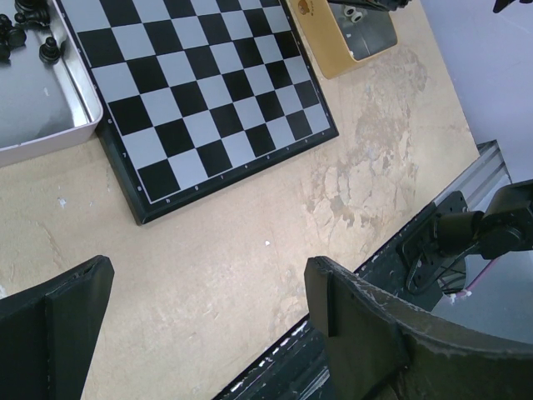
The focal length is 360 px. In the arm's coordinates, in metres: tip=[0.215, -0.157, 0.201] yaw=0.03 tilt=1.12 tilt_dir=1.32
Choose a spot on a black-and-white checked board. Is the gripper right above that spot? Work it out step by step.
Black-and-white checked board: at (210, 92)
Spot straight below the gripper: (112, 272)
Error right in the picture ≈ 0.079 m
Error up in the picture ≈ 0.181 m
Picture right, in the arm's axes = (cos(yaw), sin(yaw)) = (cos(0.03), sin(0.03)) = (1.000, 0.030)
Picture up, in the arm's axes = (-sin(yaw), cos(yaw)) = (-0.030, 1.000)
Move = error right · picture right + error up · picture up = 0.079 · (1.000, 0.030) + 0.181 · (-0.030, 1.000) = (0.074, 0.183) m
Goal = tip + move = (0.215, -0.157) + (0.074, 0.183) = (0.289, 0.026) m
Length of the move = √(0.074² + 0.183²) = 0.197 m
Lined up (within 0.02 m)? 0.197 ≥ 0.02, so no
